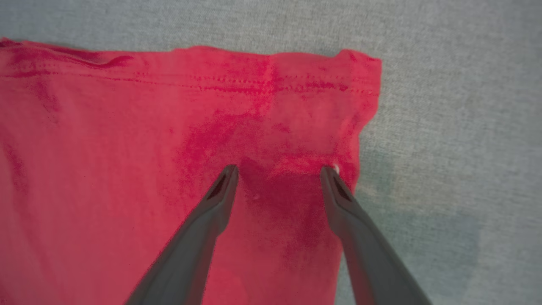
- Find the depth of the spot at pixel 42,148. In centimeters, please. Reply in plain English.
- Somewhere near 12.4 cm.
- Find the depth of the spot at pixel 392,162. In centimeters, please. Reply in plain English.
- Somewhere near 11.3 cm.
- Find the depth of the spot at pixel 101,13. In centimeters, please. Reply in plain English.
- Somewhere near 12.3 cm.
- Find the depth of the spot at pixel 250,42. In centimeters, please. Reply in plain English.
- Somewhere near 11.7 cm.
